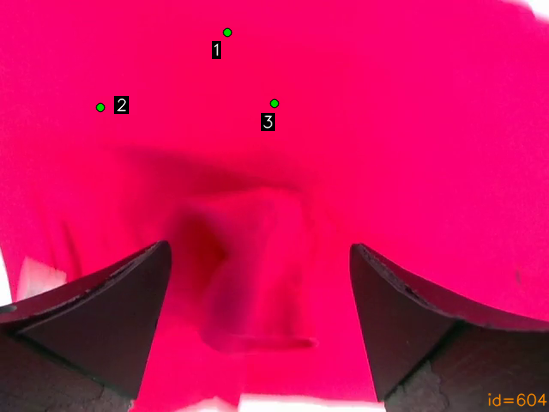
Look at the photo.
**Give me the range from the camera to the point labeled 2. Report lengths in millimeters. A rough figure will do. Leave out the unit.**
159

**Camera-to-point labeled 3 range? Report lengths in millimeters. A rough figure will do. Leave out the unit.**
174

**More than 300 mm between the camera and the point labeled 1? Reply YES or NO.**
NO.

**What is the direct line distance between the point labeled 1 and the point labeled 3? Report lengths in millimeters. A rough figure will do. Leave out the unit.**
40

